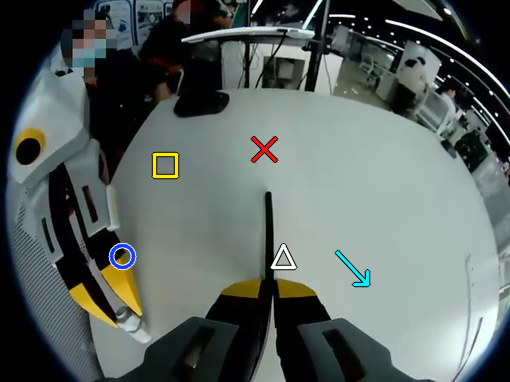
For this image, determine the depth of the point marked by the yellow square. 183 millimeters.
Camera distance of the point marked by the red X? 203 millimeters.
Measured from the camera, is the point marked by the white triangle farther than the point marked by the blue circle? Yep.
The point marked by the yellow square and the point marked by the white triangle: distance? 172 millimeters.
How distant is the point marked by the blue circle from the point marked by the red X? 187 millimeters.
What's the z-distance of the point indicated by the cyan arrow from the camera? 120 millimeters.
